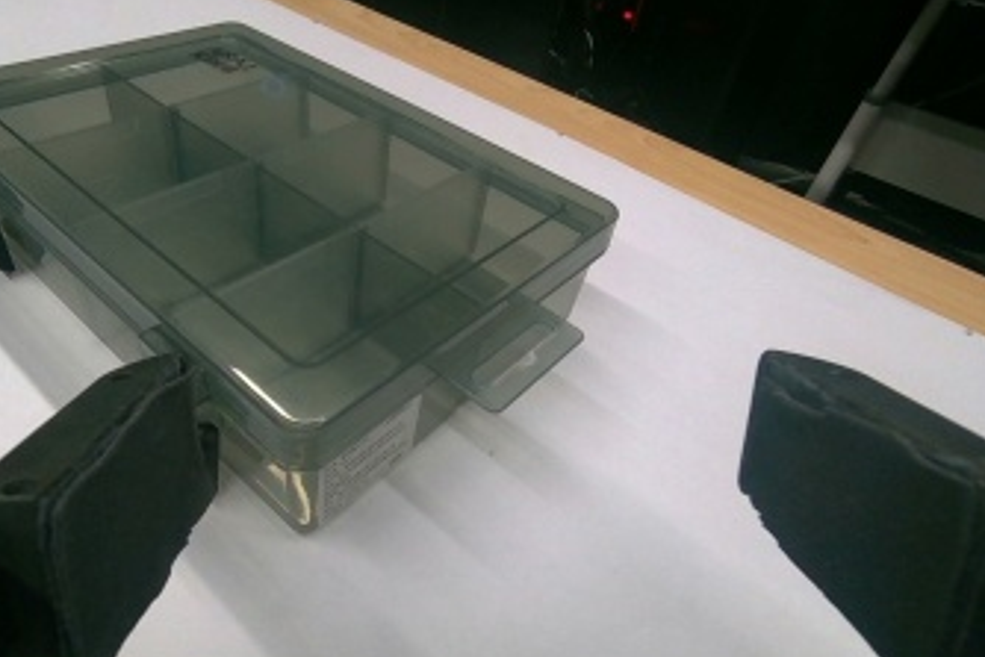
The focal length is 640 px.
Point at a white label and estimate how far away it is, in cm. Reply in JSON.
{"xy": [364, 464], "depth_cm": 15.9}
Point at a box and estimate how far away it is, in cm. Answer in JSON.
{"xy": [272, 228], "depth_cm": 21.9}
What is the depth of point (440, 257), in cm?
20.4
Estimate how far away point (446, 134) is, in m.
0.23
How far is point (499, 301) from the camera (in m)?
0.17
